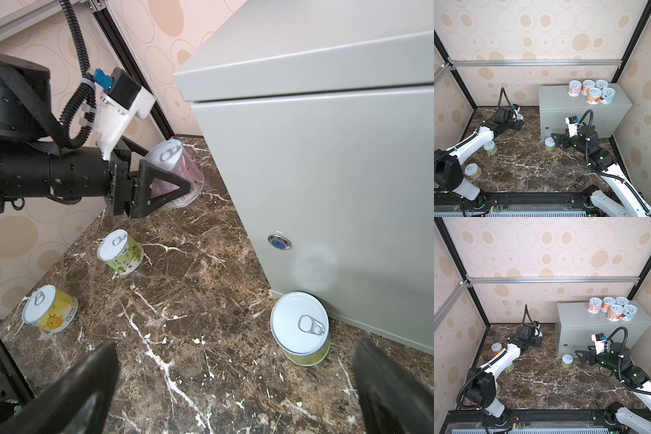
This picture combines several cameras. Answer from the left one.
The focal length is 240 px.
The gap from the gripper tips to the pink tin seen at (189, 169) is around 278 millimetres.
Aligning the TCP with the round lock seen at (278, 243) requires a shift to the right.
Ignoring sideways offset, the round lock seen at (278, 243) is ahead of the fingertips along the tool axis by 161 millimetres.
